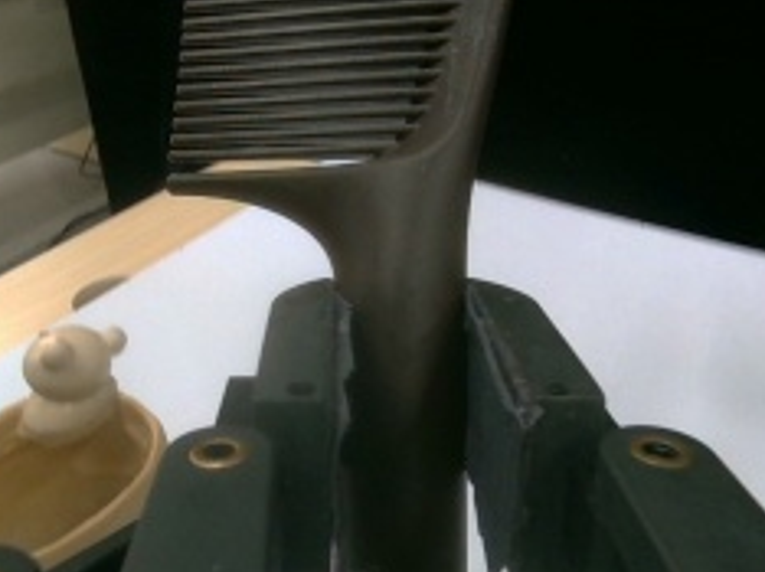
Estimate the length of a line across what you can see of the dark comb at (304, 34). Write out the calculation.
Real size ≈ 3.3 cm
Opposite edges: (184, 34), (449, 34)
Size in pixels = 449 - 184 = 265 px
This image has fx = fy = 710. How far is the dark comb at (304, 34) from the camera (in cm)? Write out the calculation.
Depth = focal length * real size / size in pixels = 710 * 3.3 / 265 = 8.8 cm
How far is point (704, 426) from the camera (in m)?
0.338
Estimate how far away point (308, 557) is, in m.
0.079
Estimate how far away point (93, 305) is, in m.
0.413
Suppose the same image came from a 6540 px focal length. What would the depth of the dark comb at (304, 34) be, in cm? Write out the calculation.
Depth = focal length * real size / size in pixels = 6540 * 3.3 / 265 = 81.4 cm
